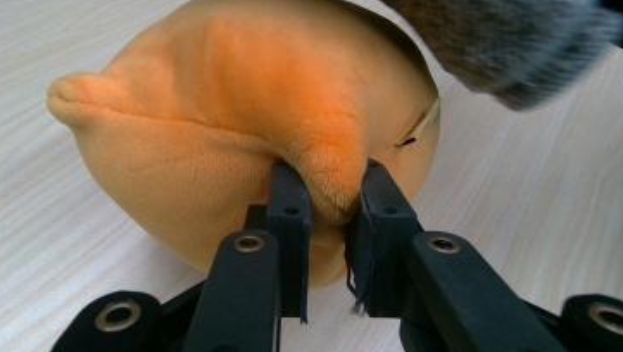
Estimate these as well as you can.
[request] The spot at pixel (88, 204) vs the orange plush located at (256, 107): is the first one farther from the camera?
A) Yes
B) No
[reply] A
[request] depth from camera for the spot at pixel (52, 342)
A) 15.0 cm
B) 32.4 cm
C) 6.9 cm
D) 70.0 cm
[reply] A
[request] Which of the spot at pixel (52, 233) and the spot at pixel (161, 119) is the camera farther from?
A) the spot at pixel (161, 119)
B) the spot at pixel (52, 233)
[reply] B
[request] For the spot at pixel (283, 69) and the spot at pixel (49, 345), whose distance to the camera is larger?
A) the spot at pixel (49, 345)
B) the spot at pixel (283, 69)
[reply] A
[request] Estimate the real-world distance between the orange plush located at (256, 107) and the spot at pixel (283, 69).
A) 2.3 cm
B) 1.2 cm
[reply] B
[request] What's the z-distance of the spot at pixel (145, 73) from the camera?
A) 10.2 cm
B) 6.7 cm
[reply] A
